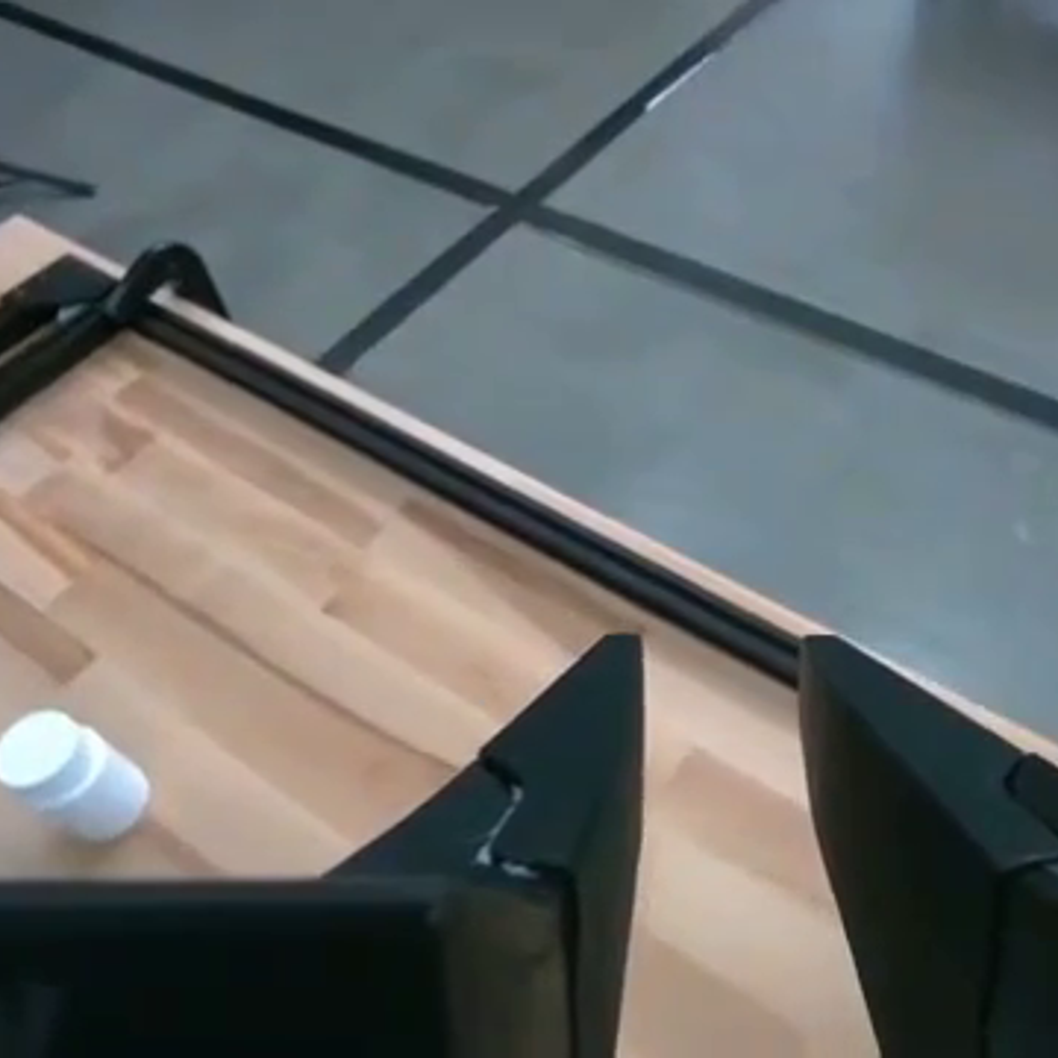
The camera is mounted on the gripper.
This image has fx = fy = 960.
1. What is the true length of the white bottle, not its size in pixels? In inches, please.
2.9
